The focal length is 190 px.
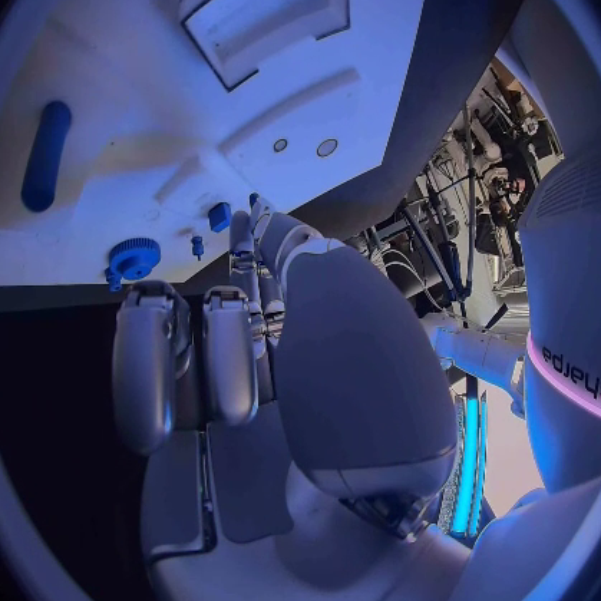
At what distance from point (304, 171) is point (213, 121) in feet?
0.362

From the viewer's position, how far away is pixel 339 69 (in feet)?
0.295

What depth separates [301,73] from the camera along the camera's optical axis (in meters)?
0.088

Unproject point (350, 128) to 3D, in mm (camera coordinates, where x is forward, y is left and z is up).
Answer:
(149, -47, 129)

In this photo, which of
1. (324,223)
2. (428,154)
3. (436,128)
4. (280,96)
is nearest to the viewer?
(280,96)

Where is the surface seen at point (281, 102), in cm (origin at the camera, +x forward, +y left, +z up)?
(10.3, 1.3, 10.6)

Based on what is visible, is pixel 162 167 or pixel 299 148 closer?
pixel 162 167

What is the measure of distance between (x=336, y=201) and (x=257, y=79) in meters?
0.248

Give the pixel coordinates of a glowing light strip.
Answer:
[468,465]

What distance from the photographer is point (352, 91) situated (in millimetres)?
109

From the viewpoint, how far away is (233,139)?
4.64 inches

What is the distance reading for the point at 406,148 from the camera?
0.224 metres

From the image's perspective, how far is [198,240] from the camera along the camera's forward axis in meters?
0.206

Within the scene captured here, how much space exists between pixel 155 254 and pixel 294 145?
17.6cm

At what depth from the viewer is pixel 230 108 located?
94mm

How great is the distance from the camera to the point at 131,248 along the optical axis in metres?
0.151

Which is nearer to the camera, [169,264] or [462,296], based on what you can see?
[169,264]

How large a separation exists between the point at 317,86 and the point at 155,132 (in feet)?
0.355
